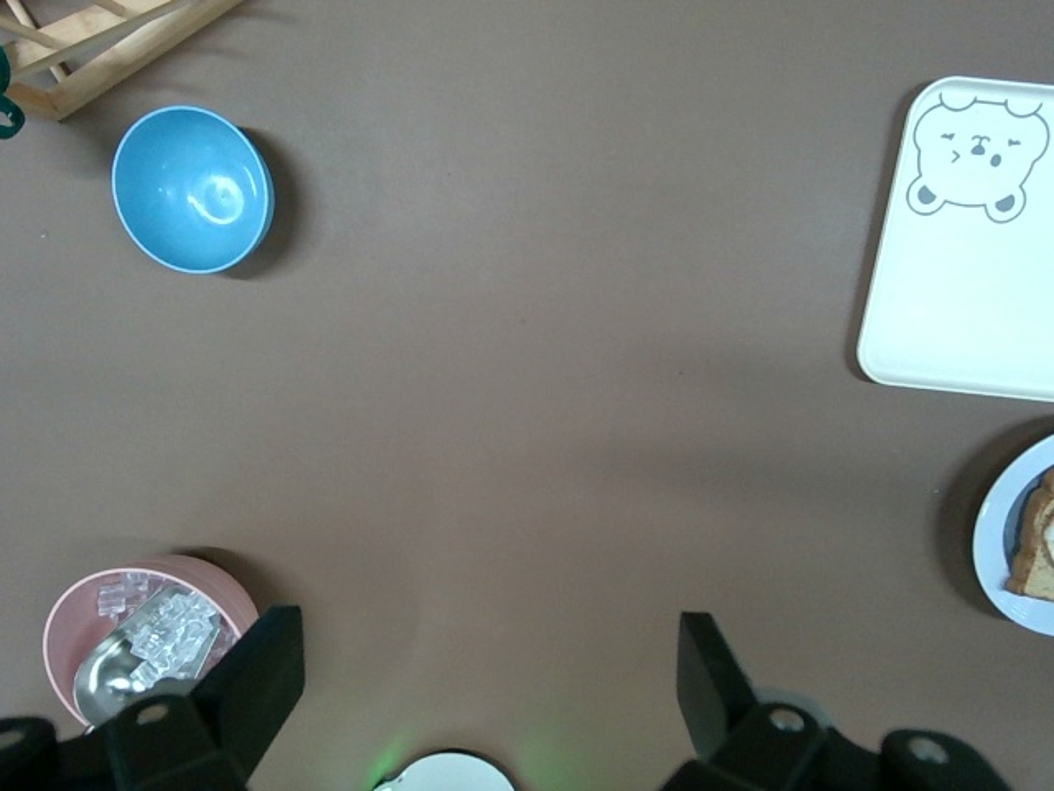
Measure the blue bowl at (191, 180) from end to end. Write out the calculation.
Physical size: about 13.4 cm
Opposite edges: (132, 235), (249, 142)
Size in pixels = sqrt((249 - 132)^2 + (235 - 142)^2) = 149 px
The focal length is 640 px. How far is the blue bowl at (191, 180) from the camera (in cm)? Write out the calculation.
Distance from the camera = focal length * physical size / size in pixels = 640 * 13.4 / 149 = 57.6 cm
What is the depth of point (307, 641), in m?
0.682
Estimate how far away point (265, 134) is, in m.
0.573
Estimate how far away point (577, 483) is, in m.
0.634
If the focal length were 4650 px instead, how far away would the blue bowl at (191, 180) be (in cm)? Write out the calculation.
Distance from the camera = focal length * physical size / size in pixels = 4650 * 13.4 / 149 = 418.2 cm
